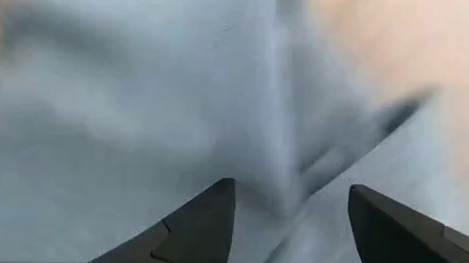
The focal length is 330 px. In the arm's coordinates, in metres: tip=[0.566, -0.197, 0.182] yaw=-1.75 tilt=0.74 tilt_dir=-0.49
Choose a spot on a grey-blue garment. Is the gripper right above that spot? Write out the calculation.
Grey-blue garment: at (170, 83)
Spot straight below the gripper: (261, 217)
Offset right in the picture ≈ -0.043 m
Offset up in the picture ≈ 0.053 m
Picture right, in the arm's axes = (cos(yaw), sin(yaw)) = (cos(-1.75), sin(-1.75)) = (-0.178, -0.984)
Picture up, in the arm's axes = (-sin(yaw), cos(yaw)) = (0.984, -0.178)
Move = offset right * picture right + offset up * picture up = -0.043 * (-0.178, -0.984) + 0.053 * (0.984, -0.178) = (0.060, 0.033) m
Goal = tip + move = (0.566, -0.197) + (0.060, 0.033) = (0.626, -0.164) m
Distance to move = sqrt(0.060^2 + 0.033^2) = 0.068 m
Lined up (within 0.02 m)? 0.068 >= 0.02, so no
